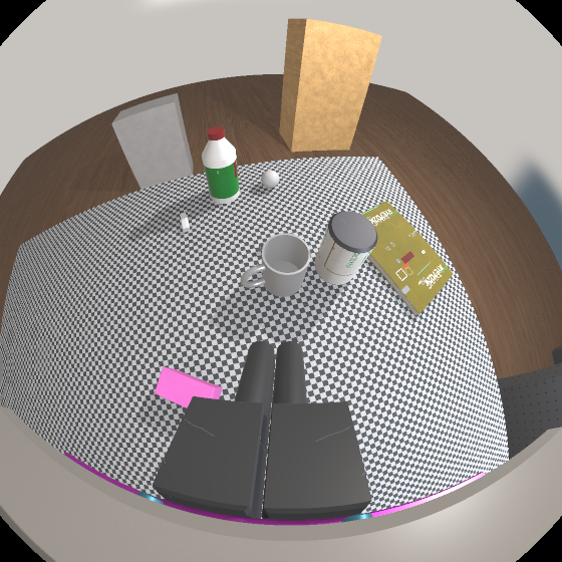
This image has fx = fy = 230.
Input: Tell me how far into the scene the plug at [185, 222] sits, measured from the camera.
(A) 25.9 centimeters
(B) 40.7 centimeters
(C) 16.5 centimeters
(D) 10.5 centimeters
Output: B
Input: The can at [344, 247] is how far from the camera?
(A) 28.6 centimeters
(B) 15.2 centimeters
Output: A
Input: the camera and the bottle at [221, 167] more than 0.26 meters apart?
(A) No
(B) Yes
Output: B
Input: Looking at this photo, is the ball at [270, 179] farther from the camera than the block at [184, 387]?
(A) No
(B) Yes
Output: B
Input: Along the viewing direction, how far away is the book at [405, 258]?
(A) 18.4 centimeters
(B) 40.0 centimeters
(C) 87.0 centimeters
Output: B
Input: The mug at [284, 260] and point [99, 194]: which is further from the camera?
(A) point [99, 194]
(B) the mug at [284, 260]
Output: A
